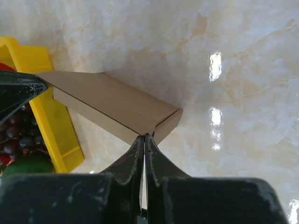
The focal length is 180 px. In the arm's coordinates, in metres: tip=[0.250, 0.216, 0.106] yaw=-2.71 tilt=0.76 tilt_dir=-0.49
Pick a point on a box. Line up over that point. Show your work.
Box: at (112, 102)
Where the gripper would land: (161, 126)
Error right in the image ~ -0.048 m
Error up in the image ~ 0.020 m
Image right, in the arm's axes = (cos(yaw), sin(yaw)) = (cos(-2.71), sin(-2.71)) = (-0.908, -0.418)
Image up, in the arm's axes = (-sin(yaw), cos(yaw)) = (0.418, -0.908)
Move = error right * image right + error up * image up = -0.048 * (-0.908, -0.418) + 0.020 * (0.418, -0.908) = (0.052, 0.002) m
Goal = tip + move = (0.250, 0.216) + (0.052, 0.002) = (0.302, 0.218) m
Distance to move = sqrt(0.052**2 + 0.002**2) = 0.052 m
Lined up before moving (within 0.02 m)? 0.052 >= 0.02, so no
